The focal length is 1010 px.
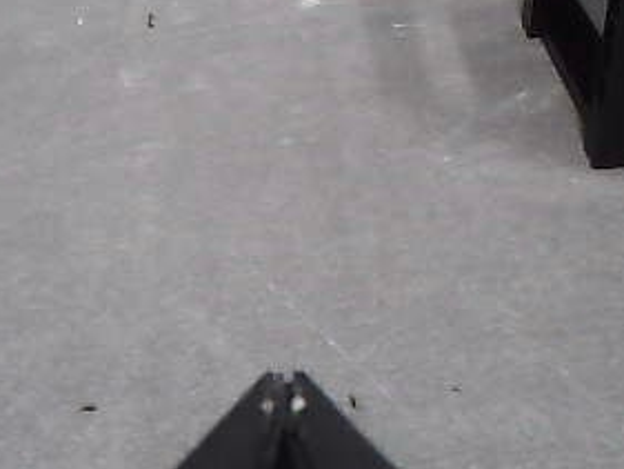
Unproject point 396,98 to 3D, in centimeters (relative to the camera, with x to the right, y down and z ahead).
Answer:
(3.4, -5.5, 40.5)

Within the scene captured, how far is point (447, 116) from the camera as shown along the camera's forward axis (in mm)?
393

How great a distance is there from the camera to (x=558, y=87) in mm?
409

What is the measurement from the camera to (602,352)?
0.944 ft

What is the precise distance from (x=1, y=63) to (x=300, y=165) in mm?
160

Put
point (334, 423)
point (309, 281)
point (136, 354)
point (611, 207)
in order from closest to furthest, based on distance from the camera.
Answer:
point (334, 423), point (136, 354), point (309, 281), point (611, 207)

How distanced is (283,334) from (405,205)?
2.98 inches

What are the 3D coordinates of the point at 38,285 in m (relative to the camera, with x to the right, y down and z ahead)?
(-0.086, 0.016, 0.317)

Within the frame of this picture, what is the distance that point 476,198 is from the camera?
34.8cm

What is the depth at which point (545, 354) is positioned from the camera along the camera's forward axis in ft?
0.943

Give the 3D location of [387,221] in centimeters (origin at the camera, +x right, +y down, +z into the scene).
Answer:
(2.5, -0.5, 34.0)

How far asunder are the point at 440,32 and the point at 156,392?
0.243 metres

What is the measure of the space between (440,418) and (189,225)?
116mm

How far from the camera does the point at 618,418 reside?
26.8 centimetres

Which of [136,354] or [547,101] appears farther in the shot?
[547,101]

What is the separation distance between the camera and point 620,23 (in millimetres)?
334

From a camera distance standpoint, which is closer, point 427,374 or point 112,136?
point 427,374

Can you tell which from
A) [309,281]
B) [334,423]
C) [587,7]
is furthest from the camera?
[587,7]

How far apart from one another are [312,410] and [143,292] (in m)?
0.200

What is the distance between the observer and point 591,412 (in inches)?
10.63

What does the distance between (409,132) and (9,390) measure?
0.180 metres

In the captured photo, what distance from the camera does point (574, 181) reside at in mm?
356

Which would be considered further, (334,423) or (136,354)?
(136,354)
